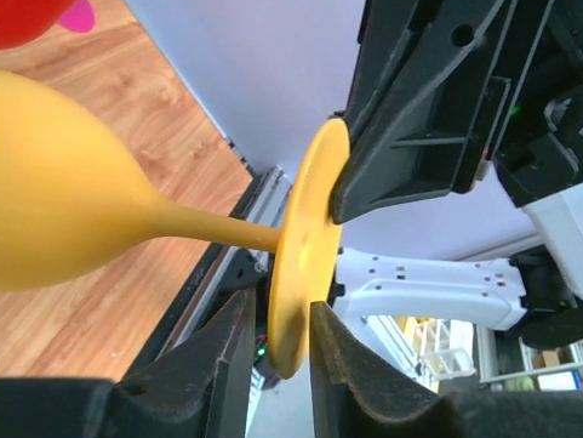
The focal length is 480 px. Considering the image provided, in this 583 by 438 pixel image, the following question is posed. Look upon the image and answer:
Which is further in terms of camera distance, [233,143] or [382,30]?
[233,143]

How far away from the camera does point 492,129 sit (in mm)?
202

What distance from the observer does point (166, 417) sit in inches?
1.71

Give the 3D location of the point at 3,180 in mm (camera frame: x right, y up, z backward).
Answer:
(-80, 11, -129)

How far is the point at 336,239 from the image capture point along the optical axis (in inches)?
6.90

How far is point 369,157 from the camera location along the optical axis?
15.7 centimetres

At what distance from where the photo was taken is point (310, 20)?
65.0cm

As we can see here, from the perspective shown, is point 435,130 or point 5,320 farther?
point 5,320

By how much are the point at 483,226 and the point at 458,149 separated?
617 millimetres

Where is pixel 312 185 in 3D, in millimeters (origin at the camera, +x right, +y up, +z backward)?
(5, 9, -128)

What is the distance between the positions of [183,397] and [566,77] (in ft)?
0.928

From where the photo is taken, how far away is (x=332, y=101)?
2.317 feet

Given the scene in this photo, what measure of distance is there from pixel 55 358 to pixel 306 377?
352 mm

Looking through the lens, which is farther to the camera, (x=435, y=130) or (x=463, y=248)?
(x=463, y=248)

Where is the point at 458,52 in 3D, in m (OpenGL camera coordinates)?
(0.058, 0.058, -0.169)

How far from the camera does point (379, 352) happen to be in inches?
33.33

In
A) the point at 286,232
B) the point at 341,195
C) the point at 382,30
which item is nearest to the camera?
the point at 286,232

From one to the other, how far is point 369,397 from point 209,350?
0.037 m

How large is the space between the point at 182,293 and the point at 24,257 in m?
0.377

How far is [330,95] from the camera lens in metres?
0.702

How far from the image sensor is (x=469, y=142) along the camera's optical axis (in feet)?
0.669

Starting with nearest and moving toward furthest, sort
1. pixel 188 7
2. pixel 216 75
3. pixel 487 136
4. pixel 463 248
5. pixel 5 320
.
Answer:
pixel 487 136
pixel 5 320
pixel 188 7
pixel 216 75
pixel 463 248

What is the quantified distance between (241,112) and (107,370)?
0.467 meters
